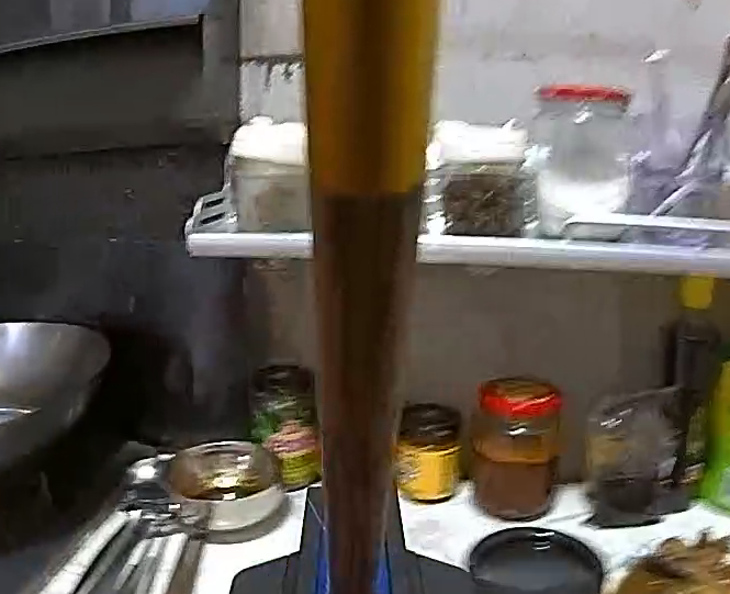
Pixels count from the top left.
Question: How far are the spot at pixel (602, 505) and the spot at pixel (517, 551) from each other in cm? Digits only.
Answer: 29.2

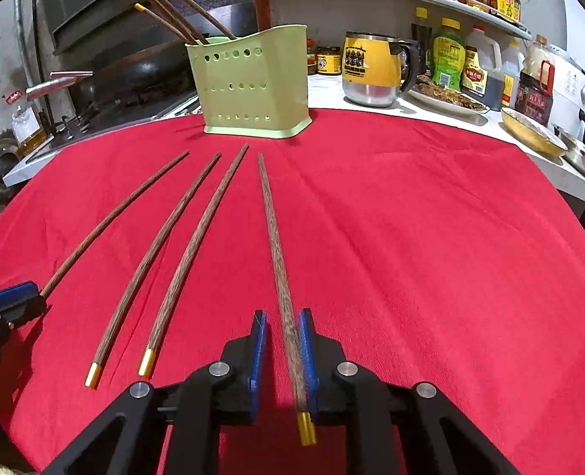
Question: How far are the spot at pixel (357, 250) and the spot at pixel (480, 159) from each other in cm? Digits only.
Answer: 24.4

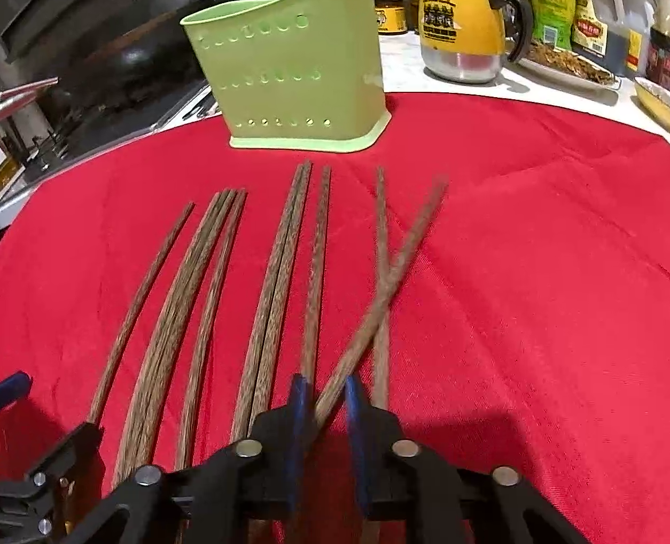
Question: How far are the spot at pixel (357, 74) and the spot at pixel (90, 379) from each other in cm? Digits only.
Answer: 26.7

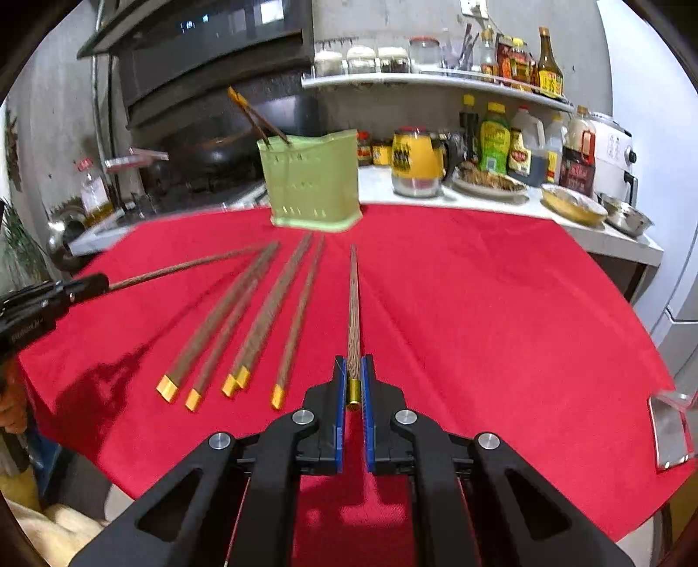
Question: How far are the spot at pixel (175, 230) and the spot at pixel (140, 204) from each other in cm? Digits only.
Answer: 54.0

